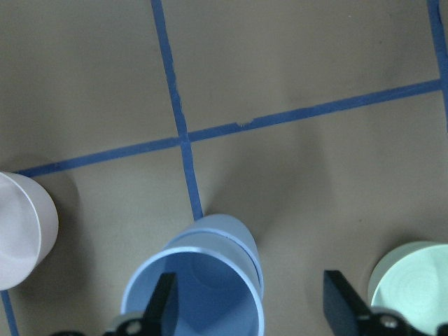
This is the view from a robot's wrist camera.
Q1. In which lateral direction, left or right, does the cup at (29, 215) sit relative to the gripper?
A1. Left

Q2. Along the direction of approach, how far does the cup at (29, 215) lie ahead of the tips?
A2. Around 18.2 centimeters

